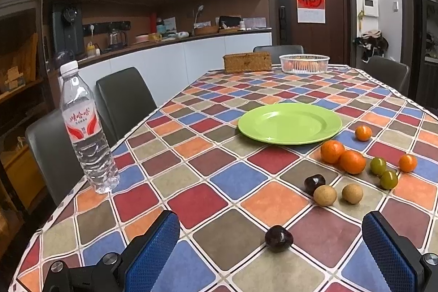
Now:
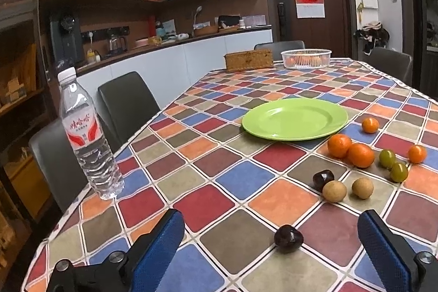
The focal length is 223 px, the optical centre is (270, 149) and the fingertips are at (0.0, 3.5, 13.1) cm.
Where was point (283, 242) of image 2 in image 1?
[273, 241]
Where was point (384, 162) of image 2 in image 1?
[375, 169]
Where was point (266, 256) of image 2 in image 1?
[256, 255]
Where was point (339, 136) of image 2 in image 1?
[333, 142]
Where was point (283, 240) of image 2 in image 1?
[274, 239]
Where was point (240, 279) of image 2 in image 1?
[230, 276]
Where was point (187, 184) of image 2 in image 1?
[182, 182]
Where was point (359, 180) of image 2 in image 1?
[350, 185]
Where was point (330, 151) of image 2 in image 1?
[323, 157]
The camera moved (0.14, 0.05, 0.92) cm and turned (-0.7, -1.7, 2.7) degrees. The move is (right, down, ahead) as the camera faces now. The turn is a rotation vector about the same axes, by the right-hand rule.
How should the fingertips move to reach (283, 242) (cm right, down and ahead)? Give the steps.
Match in image 1: (273, 241)
Lens distortion: small
With the camera's turn undone = (273, 241) rotated by (0.7, 1.7, -2.7) degrees = (284, 238)
Disparity in y = 238 - 242 = -4 px, too small to triangulate
Depth ≈ 20.0 cm
Right of the camera ≈ 1.2 cm
Down from the camera ≈ 8.9 cm
From the fingertips = (right, down, depth) - fingertips = (1.2, 8.9, 20.0) - (0.0, 3.5, 13.1) = (1.2, 5.4, 6.9) cm
If I closed now, would that point be between the fingertips? no
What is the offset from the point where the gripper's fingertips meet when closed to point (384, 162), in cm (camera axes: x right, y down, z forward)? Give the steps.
Match in image 1: (375, 169)
Lens distortion: too large to triangulate
Depth ≈ 29.9 cm
Right of the camera ≈ 16.8 cm
Down from the camera ≈ 1.9 cm
From the fingertips = (right, down, depth) - fingertips = (16.8, 1.9, 29.9) - (0.0, 3.5, 13.1) = (16.8, -1.6, 16.8) cm
If I closed now, would that point be between the fingertips? no
